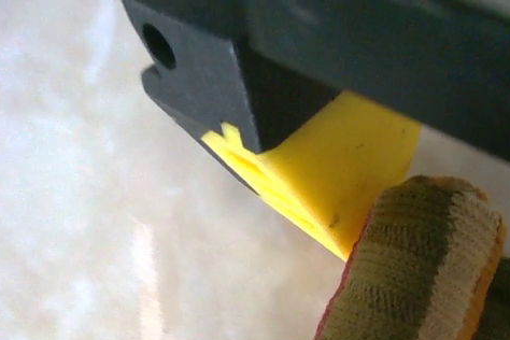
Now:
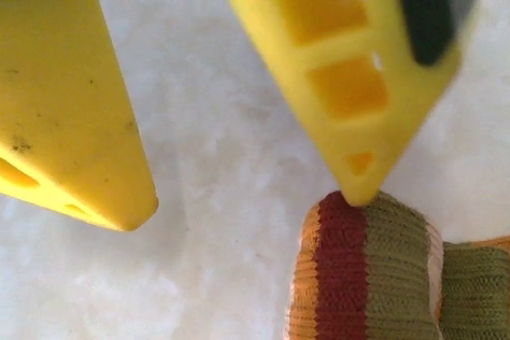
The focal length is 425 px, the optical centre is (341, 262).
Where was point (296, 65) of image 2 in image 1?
moved
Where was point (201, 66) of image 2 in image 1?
out of view
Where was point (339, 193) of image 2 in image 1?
moved
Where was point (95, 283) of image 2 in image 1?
[189, 201]
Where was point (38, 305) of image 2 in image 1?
[116, 206]
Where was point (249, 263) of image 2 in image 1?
hidden
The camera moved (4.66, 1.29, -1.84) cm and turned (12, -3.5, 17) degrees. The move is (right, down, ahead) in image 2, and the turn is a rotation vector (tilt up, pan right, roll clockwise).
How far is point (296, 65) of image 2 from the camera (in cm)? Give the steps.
In image 1: it moved, so can't triangulate
Estimated depth ≈ 5.3 cm
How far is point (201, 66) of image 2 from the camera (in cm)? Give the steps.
In image 1: out of view, so can't triangulate
Estimated depth ≈ 17.0 cm
